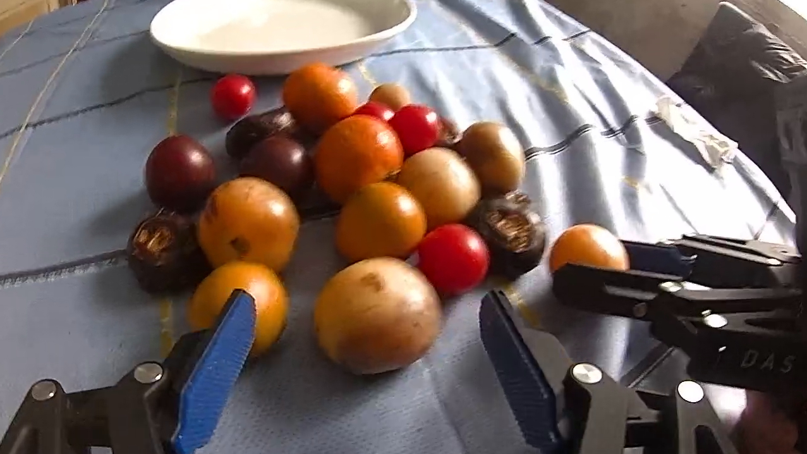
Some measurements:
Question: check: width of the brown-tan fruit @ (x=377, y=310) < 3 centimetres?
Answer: No.

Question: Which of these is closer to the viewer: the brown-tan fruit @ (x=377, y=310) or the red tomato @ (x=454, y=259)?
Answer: The brown-tan fruit.

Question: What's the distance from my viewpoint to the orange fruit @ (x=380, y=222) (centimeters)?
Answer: 16.4 centimetres.

